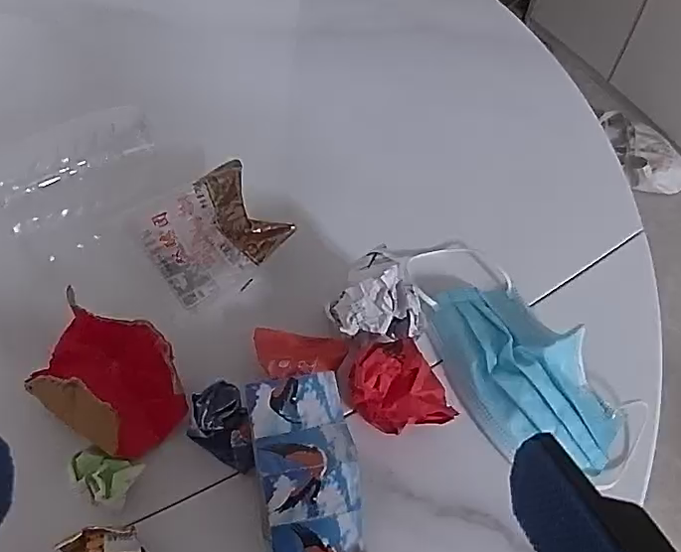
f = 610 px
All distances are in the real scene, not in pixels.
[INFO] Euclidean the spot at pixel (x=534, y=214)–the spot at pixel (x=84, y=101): 38.4 cm
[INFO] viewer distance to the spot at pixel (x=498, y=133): 52.1 cm
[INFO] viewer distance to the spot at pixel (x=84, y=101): 47.2 cm
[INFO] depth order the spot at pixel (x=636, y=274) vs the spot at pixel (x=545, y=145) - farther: the spot at pixel (x=545, y=145)
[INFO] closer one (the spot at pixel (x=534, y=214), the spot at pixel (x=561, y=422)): the spot at pixel (x=561, y=422)
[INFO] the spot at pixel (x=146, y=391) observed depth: 31.1 cm
